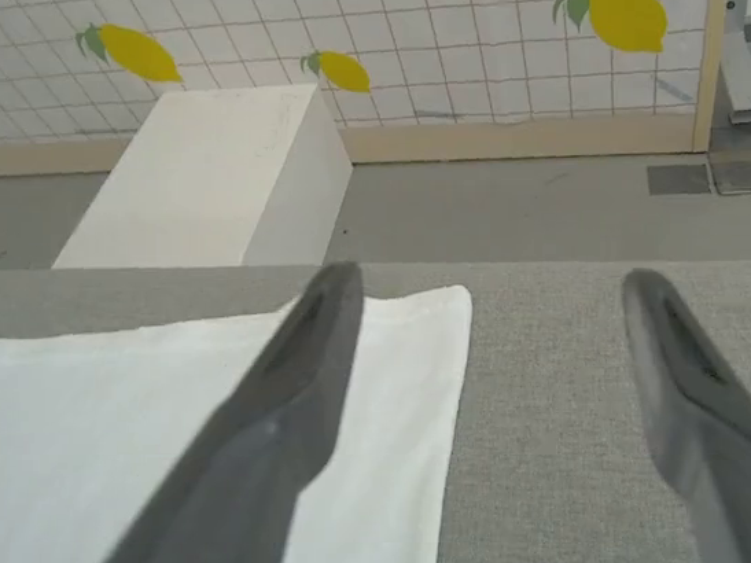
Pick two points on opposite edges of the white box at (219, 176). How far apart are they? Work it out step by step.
Physical size ≈ 28.7 cm
Edges: (106, 180), (349, 173)
Size in pixels = √((349 - 106)² + (180 - 173)²) = 243 px
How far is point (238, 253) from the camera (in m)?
0.66
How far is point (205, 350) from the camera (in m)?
0.31
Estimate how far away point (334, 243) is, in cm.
85.7
